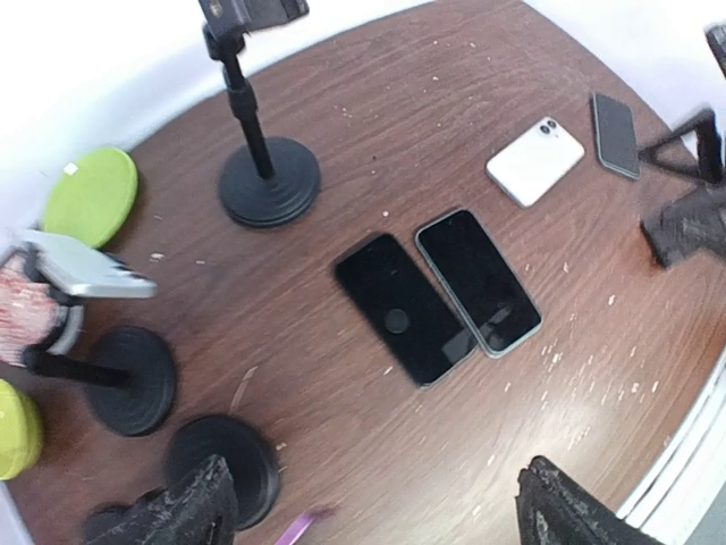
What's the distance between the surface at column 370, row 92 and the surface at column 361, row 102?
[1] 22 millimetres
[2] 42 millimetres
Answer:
[1]
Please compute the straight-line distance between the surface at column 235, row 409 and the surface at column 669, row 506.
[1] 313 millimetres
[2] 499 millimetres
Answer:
[2]
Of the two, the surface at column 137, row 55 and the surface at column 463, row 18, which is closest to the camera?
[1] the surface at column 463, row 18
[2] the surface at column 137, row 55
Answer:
[2]
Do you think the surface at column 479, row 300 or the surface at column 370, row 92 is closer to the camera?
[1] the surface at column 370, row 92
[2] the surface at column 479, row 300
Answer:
[2]
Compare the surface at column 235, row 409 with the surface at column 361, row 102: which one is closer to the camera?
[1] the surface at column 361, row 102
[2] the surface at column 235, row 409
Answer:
[2]
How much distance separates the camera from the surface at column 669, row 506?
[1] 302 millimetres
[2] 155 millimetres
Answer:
[1]
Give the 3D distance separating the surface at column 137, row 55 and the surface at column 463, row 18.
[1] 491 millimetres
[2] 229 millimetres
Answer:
[1]
